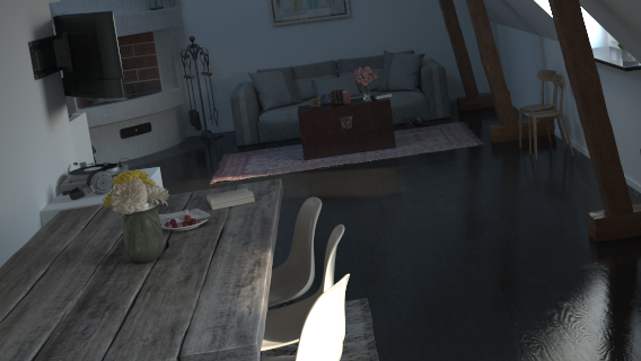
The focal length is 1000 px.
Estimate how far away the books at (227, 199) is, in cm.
487.9
